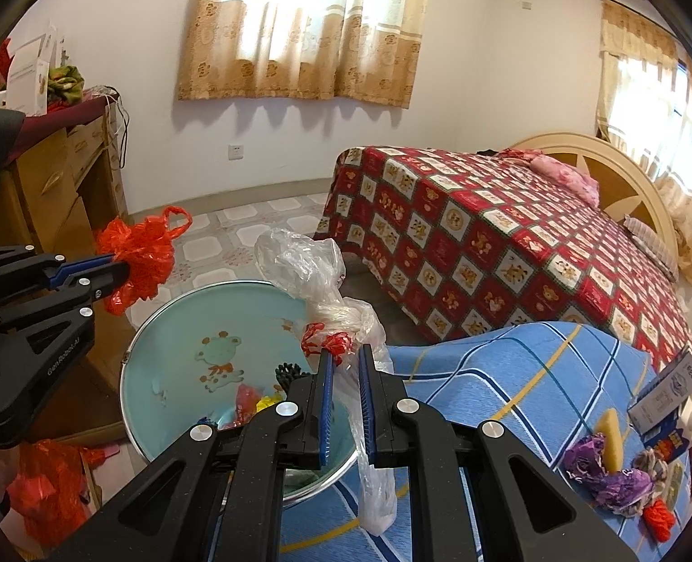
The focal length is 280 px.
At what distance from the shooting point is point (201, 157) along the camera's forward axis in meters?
1.28

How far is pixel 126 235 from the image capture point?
146 mm

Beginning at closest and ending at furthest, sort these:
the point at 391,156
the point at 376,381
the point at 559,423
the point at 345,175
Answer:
1. the point at 376,381
2. the point at 559,423
3. the point at 391,156
4. the point at 345,175

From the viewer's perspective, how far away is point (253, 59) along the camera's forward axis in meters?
1.01

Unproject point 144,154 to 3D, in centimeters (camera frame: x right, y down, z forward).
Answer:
(-103.7, -66.3, 105.3)

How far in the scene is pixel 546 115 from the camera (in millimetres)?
1606

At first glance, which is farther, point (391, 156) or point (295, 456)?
point (391, 156)

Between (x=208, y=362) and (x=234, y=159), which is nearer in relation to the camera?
(x=208, y=362)

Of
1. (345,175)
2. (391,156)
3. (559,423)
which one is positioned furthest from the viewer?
(345,175)

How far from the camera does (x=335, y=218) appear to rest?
1.05 m

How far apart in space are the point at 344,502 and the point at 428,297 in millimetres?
697

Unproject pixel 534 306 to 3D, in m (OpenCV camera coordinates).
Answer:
(0.422, 0.056, 0.520)

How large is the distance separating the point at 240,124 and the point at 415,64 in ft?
4.13

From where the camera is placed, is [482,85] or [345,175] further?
[482,85]

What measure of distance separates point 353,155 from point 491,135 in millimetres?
2035

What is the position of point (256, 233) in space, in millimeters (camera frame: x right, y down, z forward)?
(-467, -252, 1403)

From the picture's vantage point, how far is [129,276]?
14.4cm

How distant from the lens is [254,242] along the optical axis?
133.9 centimetres

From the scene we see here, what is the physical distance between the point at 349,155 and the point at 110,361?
962 millimetres

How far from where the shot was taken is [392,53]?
136.5cm

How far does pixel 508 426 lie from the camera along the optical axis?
177mm

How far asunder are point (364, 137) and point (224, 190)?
103.2 cm
